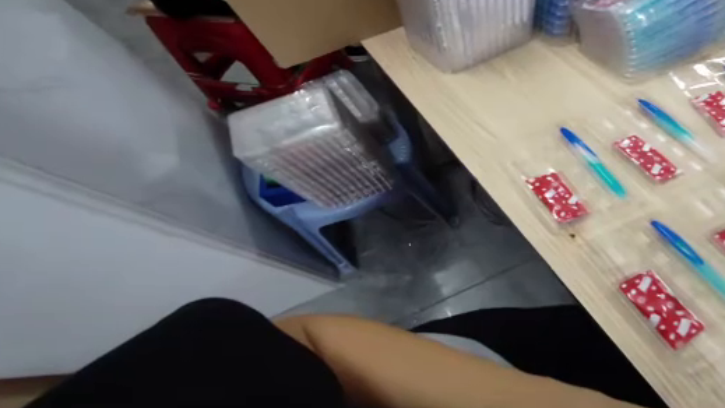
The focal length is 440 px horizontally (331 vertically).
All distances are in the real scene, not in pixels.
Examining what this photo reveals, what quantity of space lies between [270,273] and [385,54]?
0.582m

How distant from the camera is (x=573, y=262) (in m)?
0.409

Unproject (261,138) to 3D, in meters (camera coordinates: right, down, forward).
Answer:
(-0.133, -0.121, 0.638)

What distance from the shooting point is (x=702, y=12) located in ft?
1.268

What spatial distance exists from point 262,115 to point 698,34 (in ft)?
1.950

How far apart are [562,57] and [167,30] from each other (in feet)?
3.648

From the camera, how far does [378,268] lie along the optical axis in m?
1.230

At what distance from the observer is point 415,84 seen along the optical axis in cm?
55.8

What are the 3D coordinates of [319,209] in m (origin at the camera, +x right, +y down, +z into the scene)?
(-0.072, 0.009, 0.874)

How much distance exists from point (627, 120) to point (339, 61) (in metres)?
1.283

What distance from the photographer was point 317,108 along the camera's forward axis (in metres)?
0.644

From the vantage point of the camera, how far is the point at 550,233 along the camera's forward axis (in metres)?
0.427

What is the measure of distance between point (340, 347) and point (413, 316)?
34.05 inches

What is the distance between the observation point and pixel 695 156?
1.347ft

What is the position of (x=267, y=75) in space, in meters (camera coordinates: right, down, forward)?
(-0.282, -0.509, 1.346)

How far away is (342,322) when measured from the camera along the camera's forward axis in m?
0.326

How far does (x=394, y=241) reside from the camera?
1.233m

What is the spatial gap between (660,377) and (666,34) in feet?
1.471
